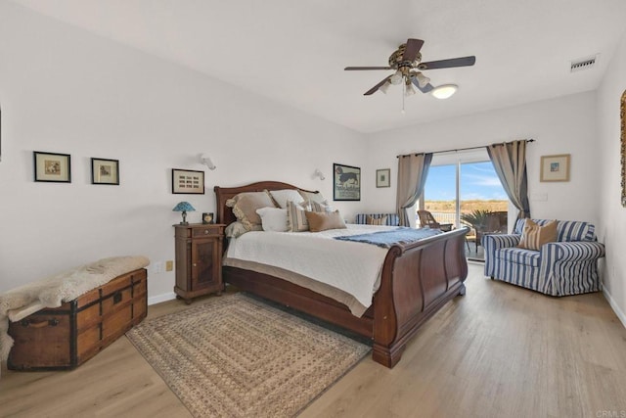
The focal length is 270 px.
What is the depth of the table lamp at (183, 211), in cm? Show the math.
Edges: (173, 207), (187, 223)
Physical size ≈ 22.8 cm
Apparent size = √((187 − 173)² + (223 − 207)²) = 21 px
Distance from the camera = focal length × physical size ÷ apparent size = 270 × 22.8 ÷ 21 = 293.1 cm
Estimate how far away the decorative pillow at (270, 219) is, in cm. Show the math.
Edges: (256, 212), (287, 212)
Physical size ≈ 36.8 cm
Apparent size = 287 − 256 = 31 px
Distance from the camera = focal length × physical size ÷ apparent size = 270 × 36.8 ÷ 31 = 320.5 cm
